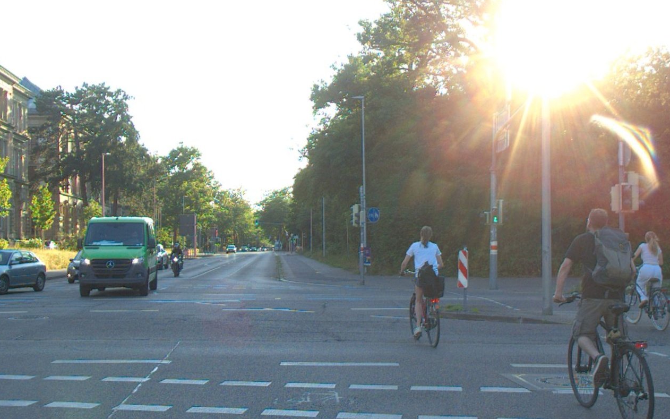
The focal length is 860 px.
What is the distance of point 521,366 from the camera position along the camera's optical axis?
10.9m

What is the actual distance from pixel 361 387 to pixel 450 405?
143cm

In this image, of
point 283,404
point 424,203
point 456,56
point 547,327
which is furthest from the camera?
point 456,56

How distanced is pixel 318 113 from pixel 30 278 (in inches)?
929

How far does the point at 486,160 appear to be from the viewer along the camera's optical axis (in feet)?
130

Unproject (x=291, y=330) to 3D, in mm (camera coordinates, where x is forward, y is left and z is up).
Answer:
(15411, 787, -2074)

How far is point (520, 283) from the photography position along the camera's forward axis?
111ft

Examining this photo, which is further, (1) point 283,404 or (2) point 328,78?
(2) point 328,78

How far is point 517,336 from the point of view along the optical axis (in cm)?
1439

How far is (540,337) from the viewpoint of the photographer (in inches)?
564

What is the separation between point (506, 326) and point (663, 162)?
2334 centimetres

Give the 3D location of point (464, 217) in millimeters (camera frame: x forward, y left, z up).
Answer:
(40546, -6113, -377)

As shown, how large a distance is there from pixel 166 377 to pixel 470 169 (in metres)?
29.1

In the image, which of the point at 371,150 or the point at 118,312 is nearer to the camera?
the point at 118,312

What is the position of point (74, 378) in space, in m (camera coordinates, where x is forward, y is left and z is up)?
(9.79, 3.01, -1.86)

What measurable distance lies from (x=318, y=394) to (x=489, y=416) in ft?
6.27

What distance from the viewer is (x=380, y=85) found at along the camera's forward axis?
150 ft

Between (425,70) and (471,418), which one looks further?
(425,70)

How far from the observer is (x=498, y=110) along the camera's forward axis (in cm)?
3569

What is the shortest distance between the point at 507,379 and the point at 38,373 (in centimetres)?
556

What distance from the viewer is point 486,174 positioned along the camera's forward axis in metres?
36.8

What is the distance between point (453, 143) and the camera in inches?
1505

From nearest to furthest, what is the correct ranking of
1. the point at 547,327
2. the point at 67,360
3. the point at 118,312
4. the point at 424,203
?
the point at 67,360
the point at 547,327
the point at 118,312
the point at 424,203
